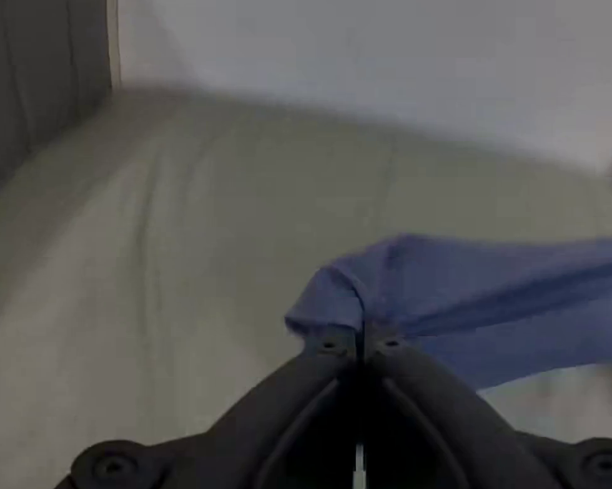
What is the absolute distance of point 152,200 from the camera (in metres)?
0.407

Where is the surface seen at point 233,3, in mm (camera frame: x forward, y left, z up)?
(652, 178, 520)

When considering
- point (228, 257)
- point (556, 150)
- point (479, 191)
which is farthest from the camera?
point (556, 150)

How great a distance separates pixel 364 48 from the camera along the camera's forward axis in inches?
27.25

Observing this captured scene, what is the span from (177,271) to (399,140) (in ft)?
1.317

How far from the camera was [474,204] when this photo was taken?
46.1 centimetres

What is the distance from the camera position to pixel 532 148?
599 mm

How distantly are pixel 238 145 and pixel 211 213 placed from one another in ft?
0.452

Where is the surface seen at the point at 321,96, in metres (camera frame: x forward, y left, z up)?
(0.629, -0.025, 0.278)

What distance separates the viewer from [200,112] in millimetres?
548

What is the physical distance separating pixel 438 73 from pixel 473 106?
11.4cm

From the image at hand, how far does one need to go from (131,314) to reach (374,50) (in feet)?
2.285

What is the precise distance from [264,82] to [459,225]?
468 mm

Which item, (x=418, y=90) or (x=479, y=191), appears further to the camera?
(x=418, y=90)

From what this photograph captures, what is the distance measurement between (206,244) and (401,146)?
0.346 m

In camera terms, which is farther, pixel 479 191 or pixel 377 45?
pixel 377 45

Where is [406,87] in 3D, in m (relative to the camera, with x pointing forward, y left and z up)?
(0.728, -0.225, 0.355)

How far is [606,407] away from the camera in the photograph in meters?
0.261

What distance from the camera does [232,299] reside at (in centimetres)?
33.7

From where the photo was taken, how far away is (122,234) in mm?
370

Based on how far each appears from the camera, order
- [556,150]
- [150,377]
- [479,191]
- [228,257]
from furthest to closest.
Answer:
1. [556,150]
2. [479,191]
3. [228,257]
4. [150,377]

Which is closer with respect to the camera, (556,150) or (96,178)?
(96,178)

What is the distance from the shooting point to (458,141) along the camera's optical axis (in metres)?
0.575
